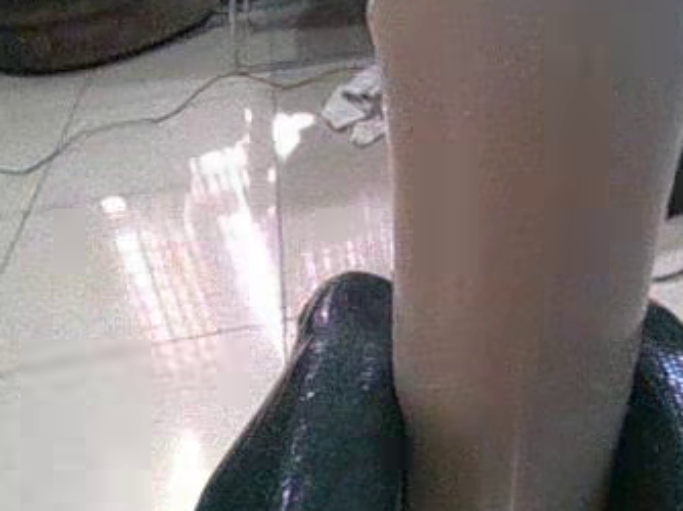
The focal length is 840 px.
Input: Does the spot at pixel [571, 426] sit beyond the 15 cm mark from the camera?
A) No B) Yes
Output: A) No
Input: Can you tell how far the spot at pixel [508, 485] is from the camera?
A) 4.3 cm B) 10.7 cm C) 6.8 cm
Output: C) 6.8 cm
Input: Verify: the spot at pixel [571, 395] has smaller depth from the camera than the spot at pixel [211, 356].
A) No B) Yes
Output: B) Yes
